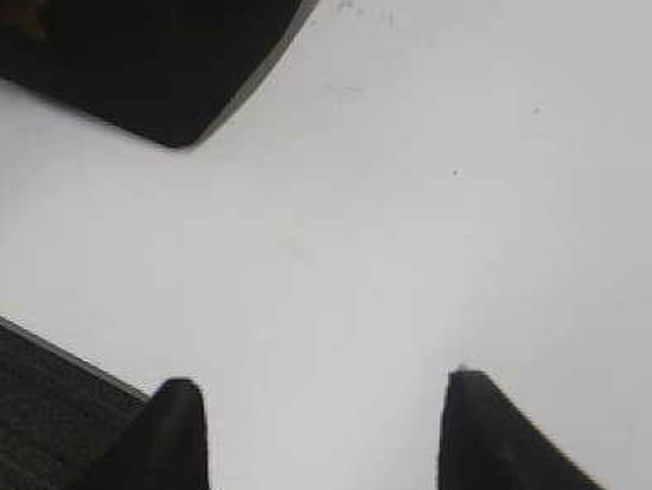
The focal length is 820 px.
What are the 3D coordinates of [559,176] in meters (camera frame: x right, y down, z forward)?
(0.106, -0.031, 0.374)

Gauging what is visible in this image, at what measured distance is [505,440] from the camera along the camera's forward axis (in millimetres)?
95

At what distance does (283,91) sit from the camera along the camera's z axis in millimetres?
401

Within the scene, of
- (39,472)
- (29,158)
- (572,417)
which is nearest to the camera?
(572,417)

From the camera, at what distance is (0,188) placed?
0.384 m

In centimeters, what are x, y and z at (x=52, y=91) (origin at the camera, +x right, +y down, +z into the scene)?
(-13.0, -7.3, 39.5)

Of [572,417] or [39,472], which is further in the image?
[39,472]

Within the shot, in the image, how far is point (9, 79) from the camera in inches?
15.89

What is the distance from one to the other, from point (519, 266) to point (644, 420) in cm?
8.0

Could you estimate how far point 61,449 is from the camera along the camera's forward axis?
1.016 metres

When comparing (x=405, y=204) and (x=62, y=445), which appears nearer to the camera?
(x=405, y=204)

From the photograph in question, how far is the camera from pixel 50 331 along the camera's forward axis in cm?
35.1

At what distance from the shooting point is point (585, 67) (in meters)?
0.399

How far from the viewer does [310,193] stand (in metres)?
0.376

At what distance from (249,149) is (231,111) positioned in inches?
0.94

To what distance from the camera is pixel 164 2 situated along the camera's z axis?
0.335 metres

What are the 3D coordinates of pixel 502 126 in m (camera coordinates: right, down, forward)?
(0.083, -0.056, 0.387)

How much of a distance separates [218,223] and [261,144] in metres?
0.045

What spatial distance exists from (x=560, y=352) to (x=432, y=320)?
0.054 metres

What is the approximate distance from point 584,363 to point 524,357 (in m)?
0.024

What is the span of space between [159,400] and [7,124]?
0.330 metres

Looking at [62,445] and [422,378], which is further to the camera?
[62,445]

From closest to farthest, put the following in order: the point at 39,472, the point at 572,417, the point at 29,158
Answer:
the point at 572,417 < the point at 29,158 < the point at 39,472
